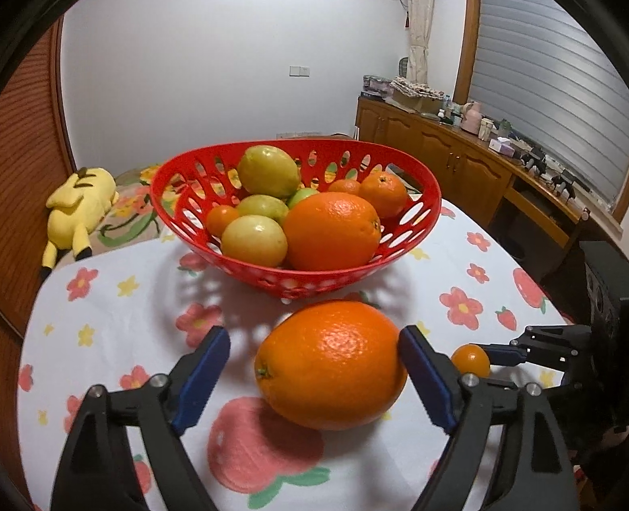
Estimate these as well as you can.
Could you estimate how far the large orange located at [331, 363] is from the camera? Don't guess: give "None" if it isn't shown.
Answer: The range from the camera to the large orange located at [331, 363] is 0.10m.
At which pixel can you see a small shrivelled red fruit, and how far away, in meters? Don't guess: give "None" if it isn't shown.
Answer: None
Say which is nearer to the lens: the wooden sideboard located at [457, 155] or the point at [388, 197]. Don't guess: give "None" if it isn't shown.
Answer: Looking at the wooden sideboard located at [457, 155] and the point at [388, 197], the camera sits closer to the point at [388, 197].
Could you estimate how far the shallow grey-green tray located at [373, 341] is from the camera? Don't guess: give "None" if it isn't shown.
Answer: None
